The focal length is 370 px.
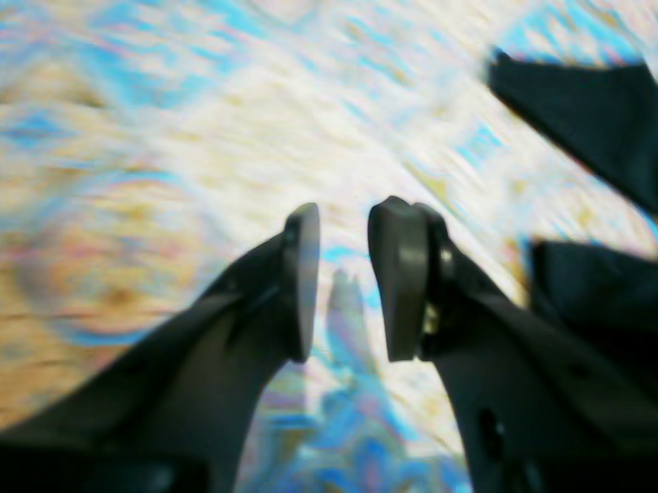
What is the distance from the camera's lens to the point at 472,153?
8.31 inches

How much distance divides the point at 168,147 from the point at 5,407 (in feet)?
0.464

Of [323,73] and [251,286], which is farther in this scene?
[323,73]

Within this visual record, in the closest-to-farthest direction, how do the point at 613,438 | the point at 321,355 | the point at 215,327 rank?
the point at 613,438, the point at 215,327, the point at 321,355

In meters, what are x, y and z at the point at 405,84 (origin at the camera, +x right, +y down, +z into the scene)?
(0.047, -0.098, 0.223)

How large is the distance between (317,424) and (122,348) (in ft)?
0.319

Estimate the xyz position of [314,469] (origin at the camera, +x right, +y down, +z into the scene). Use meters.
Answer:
(-0.006, 0.100, 0.167)

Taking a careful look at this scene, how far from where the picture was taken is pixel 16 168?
20.7cm

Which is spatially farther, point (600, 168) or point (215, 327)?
point (600, 168)

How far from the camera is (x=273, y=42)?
230 mm

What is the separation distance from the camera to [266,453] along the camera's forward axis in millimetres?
169

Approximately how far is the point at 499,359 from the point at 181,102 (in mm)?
215

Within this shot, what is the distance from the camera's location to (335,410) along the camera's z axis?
173 millimetres

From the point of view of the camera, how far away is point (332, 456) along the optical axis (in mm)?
168

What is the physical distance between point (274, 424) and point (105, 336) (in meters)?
0.089

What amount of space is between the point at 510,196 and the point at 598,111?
87 mm

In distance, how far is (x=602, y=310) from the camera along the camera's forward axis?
176mm

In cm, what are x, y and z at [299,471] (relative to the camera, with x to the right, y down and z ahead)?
(-1.3, 10.1, 16.7)

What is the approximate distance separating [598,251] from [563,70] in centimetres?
12.2

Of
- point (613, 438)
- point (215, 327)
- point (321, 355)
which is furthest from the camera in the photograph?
point (321, 355)

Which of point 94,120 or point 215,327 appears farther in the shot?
point 94,120

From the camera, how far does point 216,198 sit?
0.203m

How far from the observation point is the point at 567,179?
0.207m
